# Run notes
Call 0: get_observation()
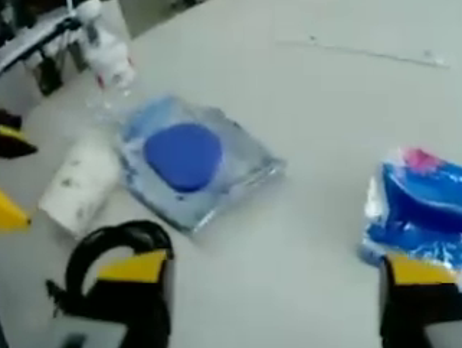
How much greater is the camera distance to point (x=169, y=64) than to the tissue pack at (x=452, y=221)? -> about 36.6 centimeters
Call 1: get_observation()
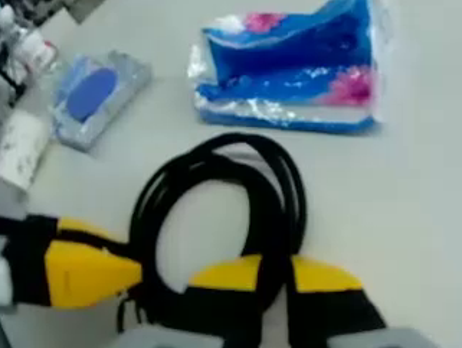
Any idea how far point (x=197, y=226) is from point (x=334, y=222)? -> about 7.6 centimeters
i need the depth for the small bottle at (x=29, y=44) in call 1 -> about 34.6 centimeters
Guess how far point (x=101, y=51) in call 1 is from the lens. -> about 45.1 centimeters
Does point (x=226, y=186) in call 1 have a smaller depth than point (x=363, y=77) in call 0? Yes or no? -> yes
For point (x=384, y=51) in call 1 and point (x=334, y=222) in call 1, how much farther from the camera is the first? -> about 3.2 centimeters
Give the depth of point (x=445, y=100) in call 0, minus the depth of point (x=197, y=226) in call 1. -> 10.3 centimeters
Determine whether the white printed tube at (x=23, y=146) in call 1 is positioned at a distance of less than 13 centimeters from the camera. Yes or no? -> no
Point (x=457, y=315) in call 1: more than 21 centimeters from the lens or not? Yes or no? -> no
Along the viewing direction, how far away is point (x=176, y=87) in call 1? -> about 25.8 centimeters
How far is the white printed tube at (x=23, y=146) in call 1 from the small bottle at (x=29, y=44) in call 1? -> about 16.9 centimeters
